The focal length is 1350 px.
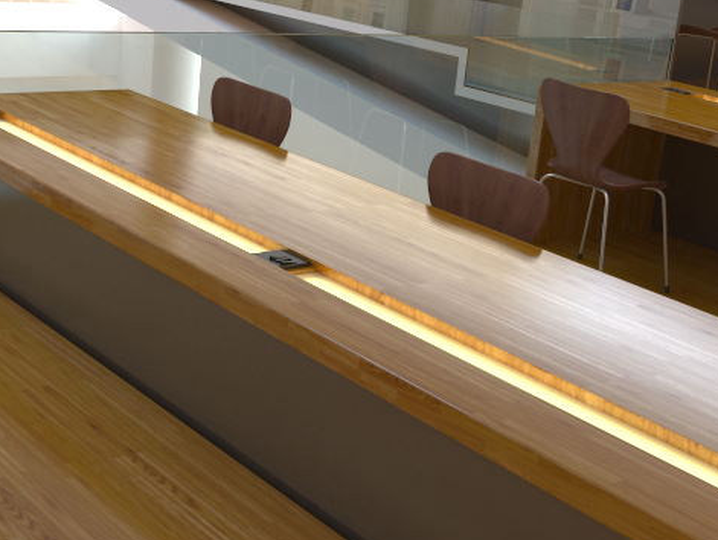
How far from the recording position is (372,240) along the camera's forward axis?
2767mm

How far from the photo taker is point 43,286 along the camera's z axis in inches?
119

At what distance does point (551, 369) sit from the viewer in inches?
84.8

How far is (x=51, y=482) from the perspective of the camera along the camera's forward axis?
7.46ft

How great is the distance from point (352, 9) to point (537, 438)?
511 cm

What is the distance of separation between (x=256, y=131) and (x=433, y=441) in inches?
77.1

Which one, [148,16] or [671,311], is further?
[148,16]

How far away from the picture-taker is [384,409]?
211 centimetres

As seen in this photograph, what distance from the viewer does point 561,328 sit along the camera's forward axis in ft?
7.72

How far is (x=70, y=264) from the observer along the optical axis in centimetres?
290

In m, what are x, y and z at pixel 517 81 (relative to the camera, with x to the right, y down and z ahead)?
(0.59, -0.70, 5.03)

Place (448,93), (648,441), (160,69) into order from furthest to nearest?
(448,93), (160,69), (648,441)

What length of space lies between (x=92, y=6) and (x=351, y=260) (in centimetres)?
1421

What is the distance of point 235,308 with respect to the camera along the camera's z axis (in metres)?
2.39

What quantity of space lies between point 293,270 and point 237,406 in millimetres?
289

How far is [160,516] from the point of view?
2206 mm

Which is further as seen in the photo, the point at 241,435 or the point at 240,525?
the point at 241,435

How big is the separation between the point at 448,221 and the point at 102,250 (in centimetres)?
75

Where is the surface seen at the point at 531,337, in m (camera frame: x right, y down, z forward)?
(0.29, 0.11, 2.29)

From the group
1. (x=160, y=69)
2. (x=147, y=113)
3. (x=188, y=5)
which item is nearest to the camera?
(x=147, y=113)

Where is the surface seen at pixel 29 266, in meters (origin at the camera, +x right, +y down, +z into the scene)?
(-0.75, -0.01, 3.06)

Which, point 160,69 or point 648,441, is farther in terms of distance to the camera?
point 160,69

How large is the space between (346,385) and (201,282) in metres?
0.42
